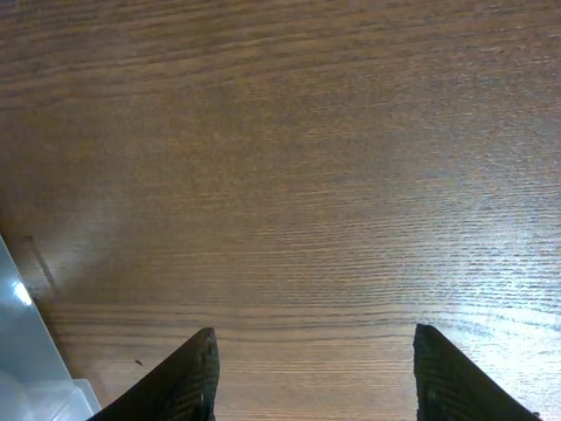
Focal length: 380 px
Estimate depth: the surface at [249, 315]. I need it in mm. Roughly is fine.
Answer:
252 millimetres.
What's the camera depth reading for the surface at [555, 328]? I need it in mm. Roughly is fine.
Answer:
Around 218 millimetres.
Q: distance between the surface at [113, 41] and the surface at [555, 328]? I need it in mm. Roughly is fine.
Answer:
My estimate is 300 millimetres.
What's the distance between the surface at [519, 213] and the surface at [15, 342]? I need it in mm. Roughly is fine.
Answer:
About 321 millimetres, straight-line.
